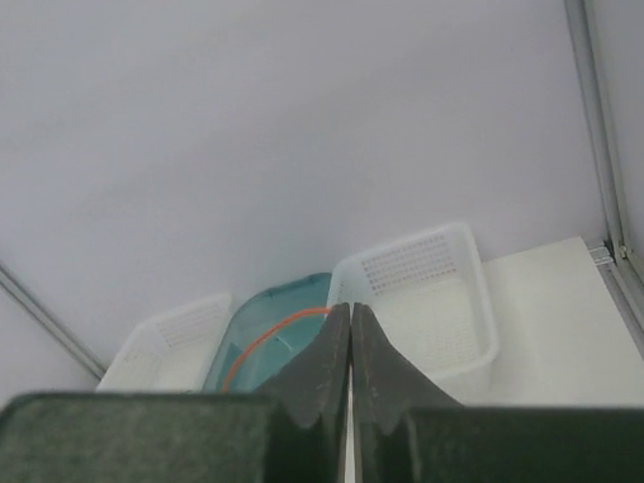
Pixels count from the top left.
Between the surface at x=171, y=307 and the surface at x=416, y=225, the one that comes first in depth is the surface at x=416, y=225.
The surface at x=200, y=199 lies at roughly 95.7 centimeters from the camera.
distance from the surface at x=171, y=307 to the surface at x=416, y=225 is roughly 58.0 centimeters
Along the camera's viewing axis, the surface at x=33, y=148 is 95.1 centimeters out.
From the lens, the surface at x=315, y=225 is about 95.1 centimeters away.
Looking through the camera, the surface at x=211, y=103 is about 84.7 centimeters away.
